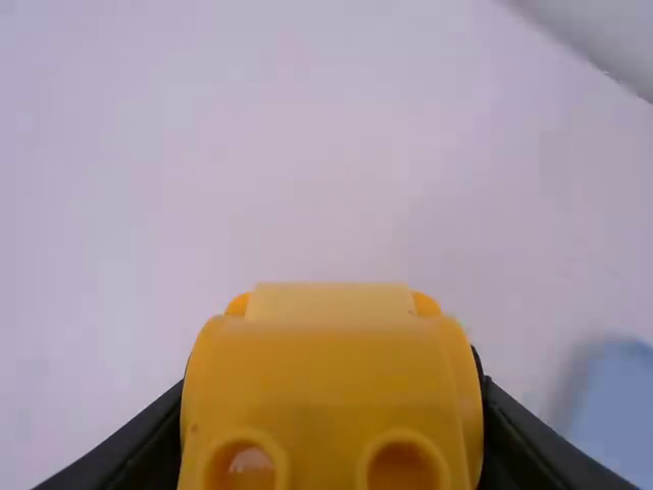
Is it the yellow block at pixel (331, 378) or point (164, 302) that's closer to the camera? The yellow block at pixel (331, 378)
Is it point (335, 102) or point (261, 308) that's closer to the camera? Point (261, 308)
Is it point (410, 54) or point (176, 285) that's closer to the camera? Point (176, 285)
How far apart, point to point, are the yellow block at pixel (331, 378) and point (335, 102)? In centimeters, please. 21.5 centimetres
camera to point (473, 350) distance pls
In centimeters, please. 21.7 centimetres
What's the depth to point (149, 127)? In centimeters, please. 22.4 centimetres
